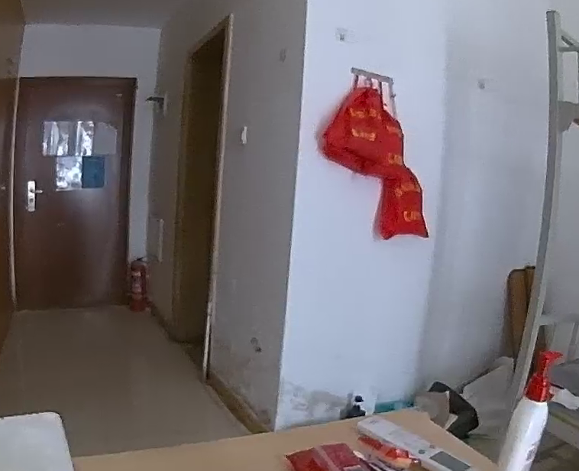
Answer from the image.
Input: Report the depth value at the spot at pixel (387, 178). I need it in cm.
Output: Roughly 184.9 centimetres from the viewpoint.
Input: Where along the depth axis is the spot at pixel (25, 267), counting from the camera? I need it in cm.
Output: It's about 351.7 centimetres away.
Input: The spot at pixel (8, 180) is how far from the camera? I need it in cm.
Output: I'd say 322.9 centimetres.
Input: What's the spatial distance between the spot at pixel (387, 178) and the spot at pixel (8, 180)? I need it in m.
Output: My estimate is 2.922 metres.
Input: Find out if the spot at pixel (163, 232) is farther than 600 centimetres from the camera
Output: no
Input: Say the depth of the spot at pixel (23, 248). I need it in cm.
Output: The spot at pixel (23, 248) sits about 349.5 centimetres away.
